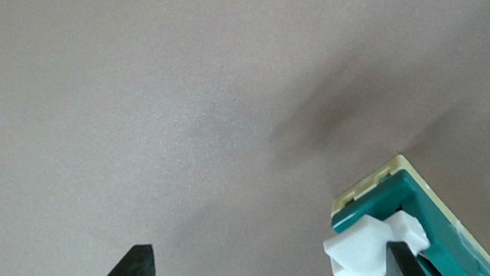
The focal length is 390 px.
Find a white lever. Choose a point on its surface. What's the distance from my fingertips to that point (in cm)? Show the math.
Where the fingertips would meet: at (270, 250), depth ≈ 16.4 cm
White lever: at (360, 252), depth ≈ 15.6 cm
Forward = object depth - fingertip depth = 15.6 - 16.4 = -0.8 cm
Right of the fingertips ≈ 3.6 cm
Down from the fingertips ≈ -0.2 cm
Straight-line distance = sqrt(forward^2 + right^2 + down^2) = sqrt((-0.8)^2 + 3.6^2 + (-0.2)^2) = 3.7 cm
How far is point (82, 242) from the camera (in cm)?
24.9
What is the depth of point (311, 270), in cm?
22.2
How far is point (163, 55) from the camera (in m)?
0.203
